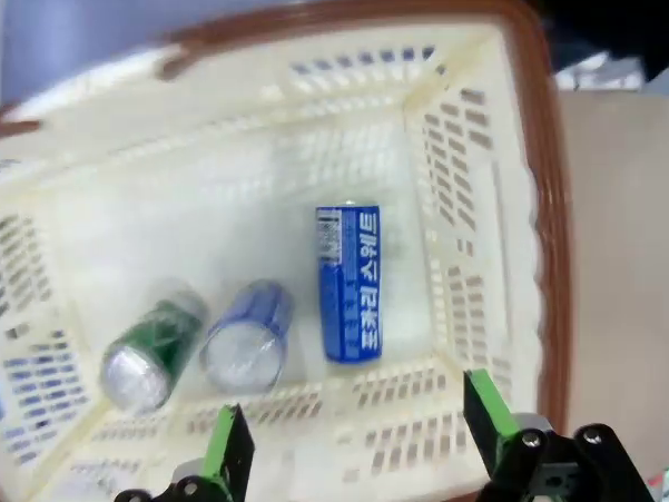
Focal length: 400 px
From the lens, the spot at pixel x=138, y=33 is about 330 millimetres away.
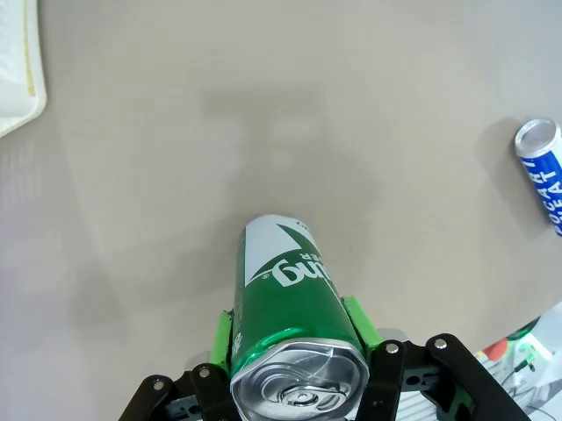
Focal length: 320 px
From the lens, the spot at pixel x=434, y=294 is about 282 millimetres away.
